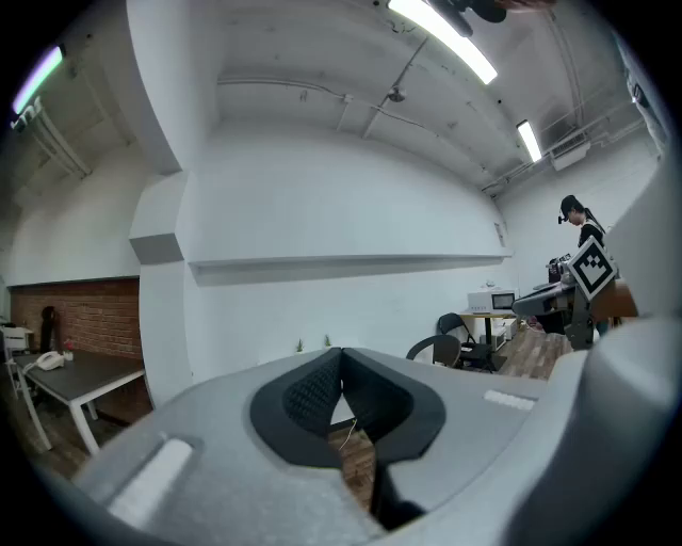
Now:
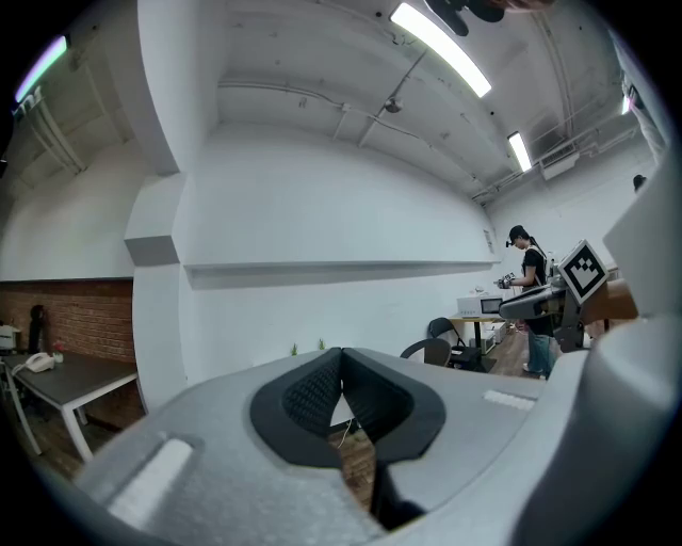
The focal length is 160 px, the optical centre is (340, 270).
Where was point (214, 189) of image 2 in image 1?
[217, 186]
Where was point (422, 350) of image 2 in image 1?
[431, 347]
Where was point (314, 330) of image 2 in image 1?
[320, 325]
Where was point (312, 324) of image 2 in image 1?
[318, 320]
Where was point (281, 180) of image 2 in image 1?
[284, 175]
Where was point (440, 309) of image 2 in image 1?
[450, 305]
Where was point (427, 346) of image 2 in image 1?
[436, 342]
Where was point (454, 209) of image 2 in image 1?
[463, 201]
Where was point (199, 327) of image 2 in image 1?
[205, 324]
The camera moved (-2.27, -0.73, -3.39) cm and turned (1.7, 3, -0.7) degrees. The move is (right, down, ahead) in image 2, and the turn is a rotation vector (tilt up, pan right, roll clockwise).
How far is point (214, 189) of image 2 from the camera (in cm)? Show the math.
Same point in image 1: (217, 186)
Lens distortion: too large to triangulate
Depth by eye ≈ 103.6 cm
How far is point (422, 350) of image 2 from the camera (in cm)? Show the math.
Same point in image 1: (431, 347)
Lens distortion: too large to triangulate
Depth by eye ≈ 146.0 cm
